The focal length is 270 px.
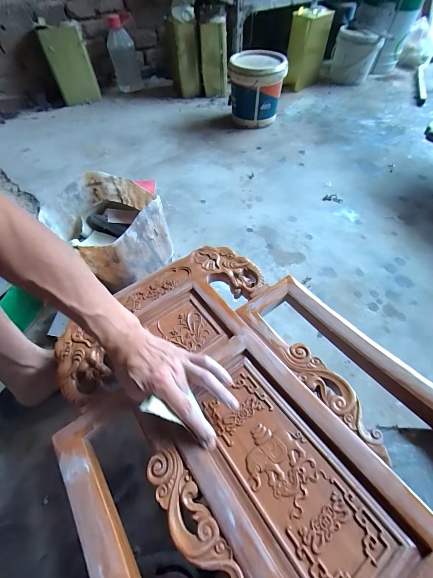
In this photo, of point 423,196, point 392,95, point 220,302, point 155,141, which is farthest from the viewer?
point 392,95

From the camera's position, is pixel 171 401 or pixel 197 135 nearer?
pixel 171 401

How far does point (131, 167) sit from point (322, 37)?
97.7 centimetres

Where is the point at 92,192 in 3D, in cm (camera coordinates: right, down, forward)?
(-29.1, -22.8, 63.8)

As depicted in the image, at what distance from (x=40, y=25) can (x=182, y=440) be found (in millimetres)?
1530

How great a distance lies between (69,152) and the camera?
96.7 cm

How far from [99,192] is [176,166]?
37.1 centimetres

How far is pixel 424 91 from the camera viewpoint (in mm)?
1164

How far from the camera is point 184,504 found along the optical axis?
297mm

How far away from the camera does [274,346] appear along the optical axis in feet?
1.33

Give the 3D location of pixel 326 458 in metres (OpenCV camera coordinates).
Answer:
(0.123, 0.190, 0.308)

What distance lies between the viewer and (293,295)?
0.45 meters

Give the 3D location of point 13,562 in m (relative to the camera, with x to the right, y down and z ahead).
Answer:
(-0.290, 0.390, 0.400)

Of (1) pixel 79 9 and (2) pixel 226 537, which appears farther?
(1) pixel 79 9

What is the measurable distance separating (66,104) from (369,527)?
1.65 meters

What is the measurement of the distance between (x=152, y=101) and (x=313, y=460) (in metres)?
1.42

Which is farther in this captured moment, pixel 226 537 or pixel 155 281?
pixel 155 281

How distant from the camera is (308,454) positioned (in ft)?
1.03

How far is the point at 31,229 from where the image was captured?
30.9 centimetres

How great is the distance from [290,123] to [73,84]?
942 mm

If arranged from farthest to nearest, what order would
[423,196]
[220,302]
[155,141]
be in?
[155,141] → [423,196] → [220,302]

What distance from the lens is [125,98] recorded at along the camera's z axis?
48.74 inches

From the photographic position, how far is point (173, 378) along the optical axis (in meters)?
0.34
